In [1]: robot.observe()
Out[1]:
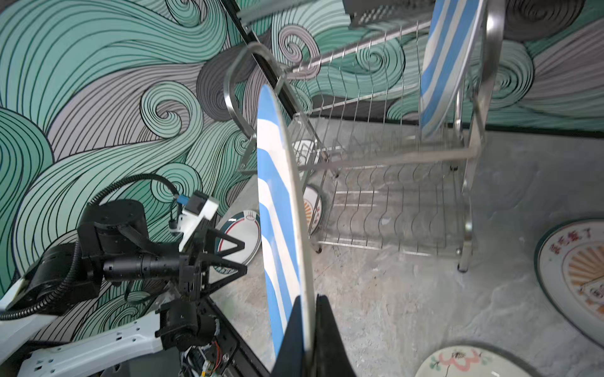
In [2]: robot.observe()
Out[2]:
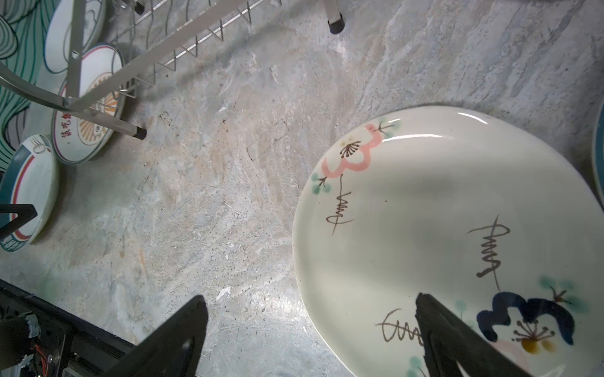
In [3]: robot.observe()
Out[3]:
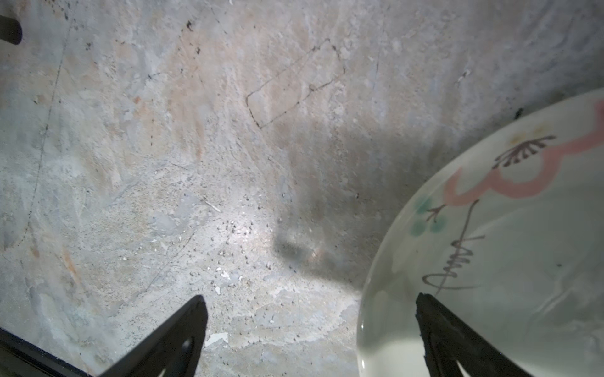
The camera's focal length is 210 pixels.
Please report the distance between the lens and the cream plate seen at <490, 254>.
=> 10 cm
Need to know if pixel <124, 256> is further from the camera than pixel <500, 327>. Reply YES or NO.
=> YES
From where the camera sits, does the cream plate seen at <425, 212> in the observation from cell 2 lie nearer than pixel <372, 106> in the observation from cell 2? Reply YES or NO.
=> YES
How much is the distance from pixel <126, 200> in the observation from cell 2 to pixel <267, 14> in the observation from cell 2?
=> 31 cm
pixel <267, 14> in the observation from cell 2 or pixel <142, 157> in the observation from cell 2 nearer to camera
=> pixel <267, 14> in the observation from cell 2
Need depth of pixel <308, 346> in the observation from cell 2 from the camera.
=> 19 cm
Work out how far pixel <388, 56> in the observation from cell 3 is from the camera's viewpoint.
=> 10 cm
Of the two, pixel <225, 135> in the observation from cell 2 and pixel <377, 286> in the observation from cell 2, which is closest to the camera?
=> pixel <377, 286> in the observation from cell 2
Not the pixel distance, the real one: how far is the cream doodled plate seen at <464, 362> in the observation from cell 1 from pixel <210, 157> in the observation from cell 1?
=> 83 cm
